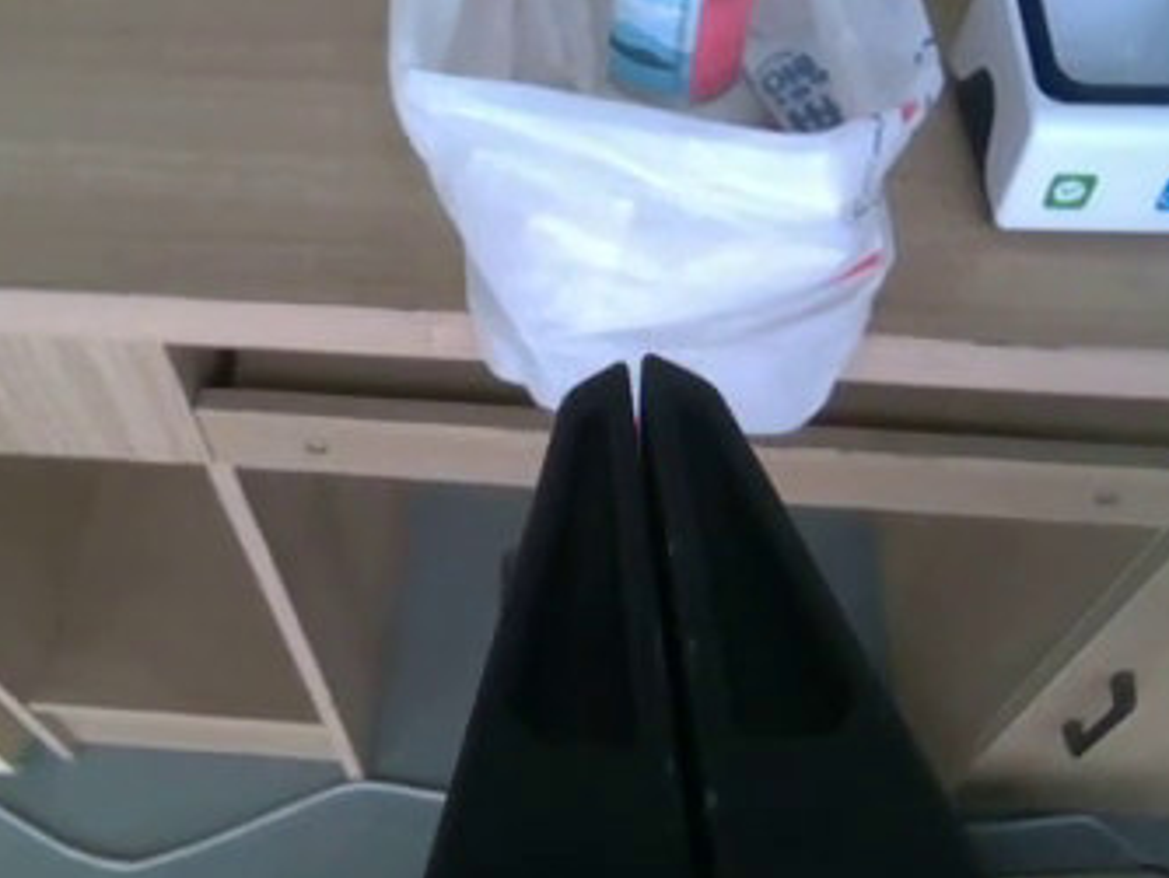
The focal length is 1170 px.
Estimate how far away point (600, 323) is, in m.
0.384
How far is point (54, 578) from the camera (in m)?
1.012
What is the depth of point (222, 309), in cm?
46.4
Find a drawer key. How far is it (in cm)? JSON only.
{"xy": [1093, 732], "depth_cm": 75.8}
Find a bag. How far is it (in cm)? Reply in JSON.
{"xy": [680, 236], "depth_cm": 37.4}
